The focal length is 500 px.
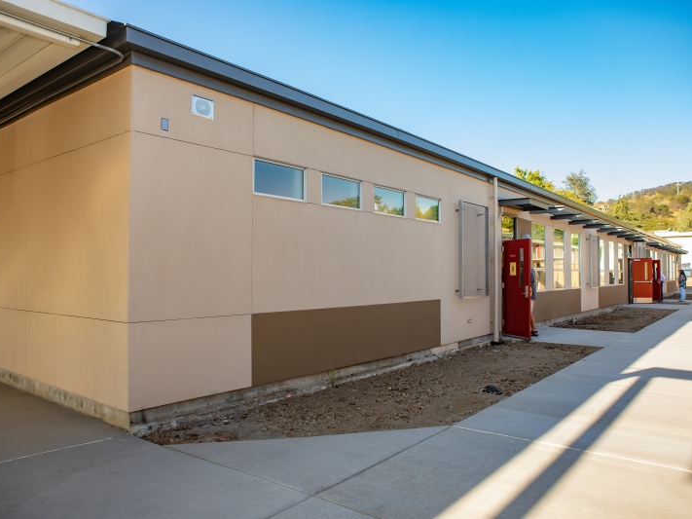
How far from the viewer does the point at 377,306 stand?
27.3 feet

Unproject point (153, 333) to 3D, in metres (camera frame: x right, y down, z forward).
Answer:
(-2.00, 0.77, 5.17)

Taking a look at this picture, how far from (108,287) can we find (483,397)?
4.84 m

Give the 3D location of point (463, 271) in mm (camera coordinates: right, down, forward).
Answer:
(2503, 248, 10585)

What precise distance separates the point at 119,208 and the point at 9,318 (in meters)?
3.38

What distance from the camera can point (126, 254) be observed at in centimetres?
501

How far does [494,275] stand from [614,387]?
514 centimetres

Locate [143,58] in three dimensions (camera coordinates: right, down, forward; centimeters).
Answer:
(-209, -207, 513)

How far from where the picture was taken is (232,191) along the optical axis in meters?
5.96

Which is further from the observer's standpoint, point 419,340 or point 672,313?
point 672,313

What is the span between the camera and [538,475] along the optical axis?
3.98 meters

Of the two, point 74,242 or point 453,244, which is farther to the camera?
point 453,244

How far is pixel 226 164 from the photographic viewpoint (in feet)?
19.4

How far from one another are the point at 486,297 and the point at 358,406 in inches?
251

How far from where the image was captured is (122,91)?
17.0 feet

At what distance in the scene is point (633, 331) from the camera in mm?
13514

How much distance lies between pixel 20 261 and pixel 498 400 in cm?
672

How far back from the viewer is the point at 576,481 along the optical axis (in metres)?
3.88

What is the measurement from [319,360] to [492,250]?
20.7 feet

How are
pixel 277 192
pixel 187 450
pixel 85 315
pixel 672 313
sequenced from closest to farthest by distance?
pixel 187 450
pixel 85 315
pixel 277 192
pixel 672 313

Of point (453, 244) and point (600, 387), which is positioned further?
point (453, 244)

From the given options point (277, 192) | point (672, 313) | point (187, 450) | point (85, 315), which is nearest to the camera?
point (187, 450)

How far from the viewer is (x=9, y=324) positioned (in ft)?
23.1
